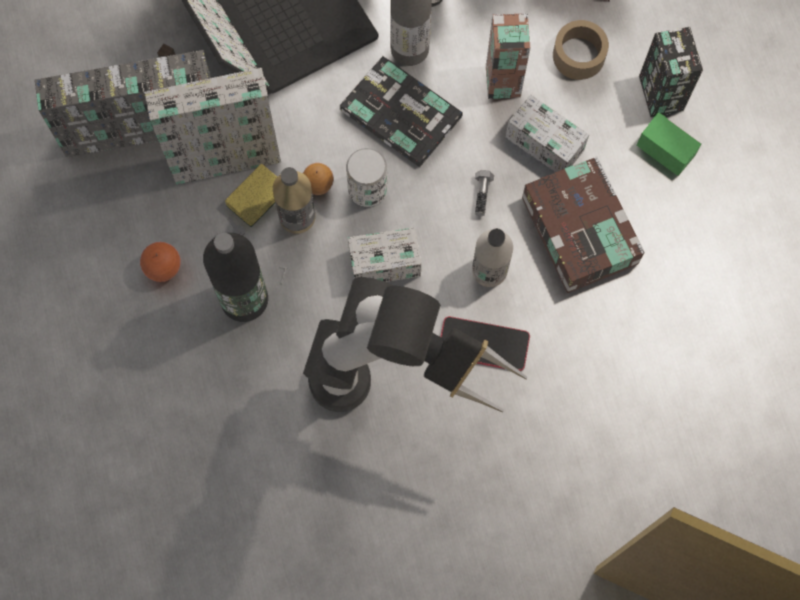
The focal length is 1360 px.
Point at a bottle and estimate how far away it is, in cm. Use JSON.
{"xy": [236, 276], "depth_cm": 223.2}
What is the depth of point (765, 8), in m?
2.651
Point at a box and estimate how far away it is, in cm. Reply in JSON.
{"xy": [214, 126], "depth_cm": 234.3}
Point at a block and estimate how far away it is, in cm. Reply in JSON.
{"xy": [668, 144], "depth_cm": 250.3}
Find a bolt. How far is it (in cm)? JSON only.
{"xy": [482, 190], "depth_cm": 251.0}
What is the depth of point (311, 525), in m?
2.352
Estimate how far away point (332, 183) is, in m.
2.507
